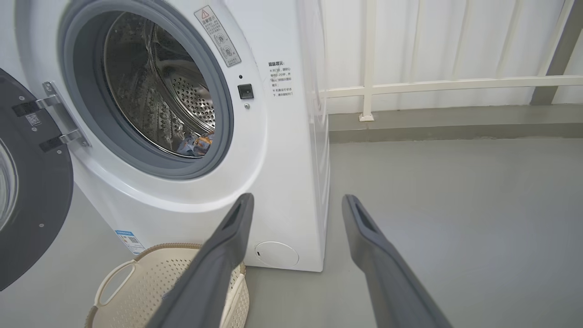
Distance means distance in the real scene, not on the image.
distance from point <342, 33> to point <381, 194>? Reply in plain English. A string stretched from point <342, 33> to point <381, 194> would measure 683 mm.
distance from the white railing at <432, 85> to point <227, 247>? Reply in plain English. A string stretched from the white railing at <432, 85> to point <227, 247> would measure 1166 mm.
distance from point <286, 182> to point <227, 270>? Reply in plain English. A string stretched from point <286, 182> to point <227, 270> would measure 337 mm.
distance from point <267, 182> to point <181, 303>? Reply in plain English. A string stretched from point <267, 182> to point <181, 303> would measure 362 mm.
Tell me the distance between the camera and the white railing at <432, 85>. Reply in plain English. In camera coordinates, the white railing at <432, 85> has a depth of 971 mm.
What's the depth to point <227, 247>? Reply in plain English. Seen from the camera, point <227, 247> lies at a depth of 71 mm.
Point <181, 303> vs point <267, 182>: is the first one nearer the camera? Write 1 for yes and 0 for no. 1
